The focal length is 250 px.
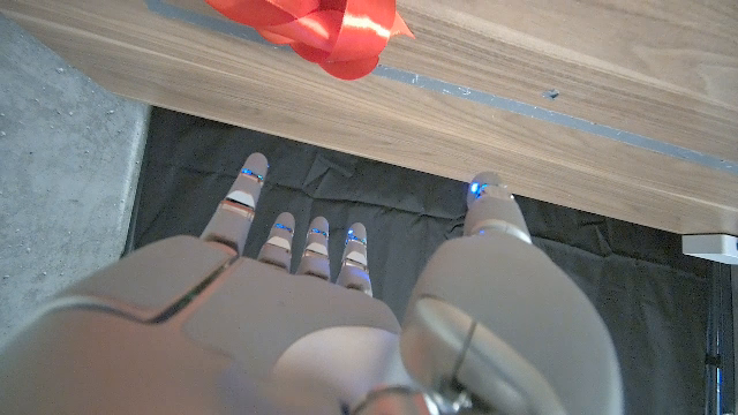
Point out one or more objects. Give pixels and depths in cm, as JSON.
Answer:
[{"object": "ribbon", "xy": [309, 25], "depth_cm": 19.2}]

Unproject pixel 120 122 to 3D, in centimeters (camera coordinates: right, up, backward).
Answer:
(-48.2, 16.6, -50.6)

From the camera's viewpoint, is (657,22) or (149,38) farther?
(149,38)

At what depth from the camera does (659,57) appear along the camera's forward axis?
0.211 meters

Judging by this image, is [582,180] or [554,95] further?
[582,180]

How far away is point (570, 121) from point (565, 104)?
0.038 m

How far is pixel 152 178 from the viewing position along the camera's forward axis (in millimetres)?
567

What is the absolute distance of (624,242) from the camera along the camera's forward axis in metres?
0.696

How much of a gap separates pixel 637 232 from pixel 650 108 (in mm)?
642

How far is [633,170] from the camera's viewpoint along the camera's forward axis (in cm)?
38.6

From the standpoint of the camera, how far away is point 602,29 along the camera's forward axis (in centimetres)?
19.9

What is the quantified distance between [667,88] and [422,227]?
44.5cm

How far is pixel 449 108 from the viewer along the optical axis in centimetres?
32.6

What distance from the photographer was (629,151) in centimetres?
34.5

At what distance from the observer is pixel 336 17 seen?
19.6cm

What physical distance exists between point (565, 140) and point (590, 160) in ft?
0.271

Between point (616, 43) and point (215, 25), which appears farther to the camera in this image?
point (215, 25)

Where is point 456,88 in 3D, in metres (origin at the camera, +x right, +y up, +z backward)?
(0.104, 0.131, -0.289)
